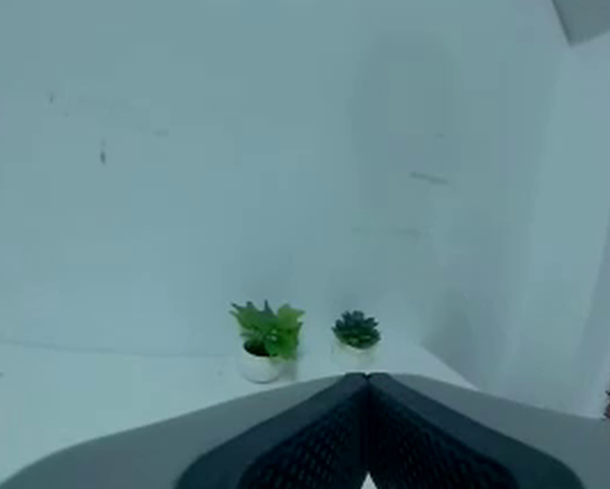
Q1. From the camera, how far is the spot at (x=359, y=241)? A rough figure will do. Tell me briefly.
A1. Roughly 50 cm from the viewpoint.

Q2. From the camera, how far is the spot at (x=464, y=366)? A rough figure will do. Tell me briefly.
A2. Roughly 64 cm from the viewpoint.

Q3. From the camera, how far is the spot at (x=35, y=170)? A rough figure will do. Tell me briefly.
A3. Roughly 35 cm from the viewpoint.

Q4. From the camera, how far is the spot at (x=222, y=142)? A rough figure will do. Tell me briefly.
A4. Roughly 41 cm from the viewpoint.

Q5. From the camera, how far is the spot at (x=177, y=243)? A rough figure will do. Tell me briefly.
A5. Roughly 42 cm from the viewpoint.

Q6. From the camera, how far is the spot at (x=458, y=117)? A rough figure will do. Tell me briefly.
A6. Roughly 51 cm from the viewpoint.

Q7. What's the 3D distance the spot at (x=211, y=421) to the spot at (x=458, y=117)? A rough figure will do. Tell me briefly.
A7. Approximately 57 cm.

